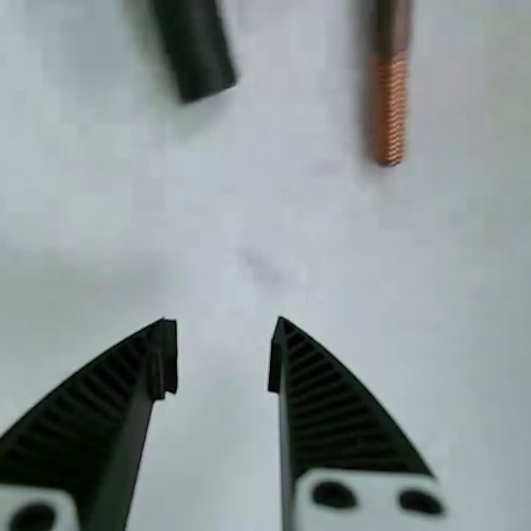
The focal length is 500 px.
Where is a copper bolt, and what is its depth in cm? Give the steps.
Position in the image: (388, 100)
Opposite edges: (368, 81), (406, 83)
Span in pixels = sqrt((406 - 368)**2 + (83 - 81)**2) = 38 px
True span ~ 1.1 cm
Depth = focal length * true span / span in pixels = 500 * 1.1 / 38 = 14.5 cm
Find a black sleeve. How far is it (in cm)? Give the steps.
Position in the image: (193, 50)
Opposite edges: (164, 53), (225, 35)
Span in pixels = sqrt((225 - 164)**2 + (53 - 35)**2) = 64 px
True span ~ 1.8 cm
Depth = focal length * true span / span in pixels = 500 * 1.8 / 64 = 14.1 cm
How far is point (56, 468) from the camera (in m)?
0.083
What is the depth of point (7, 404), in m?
0.191
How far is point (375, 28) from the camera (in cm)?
14.4
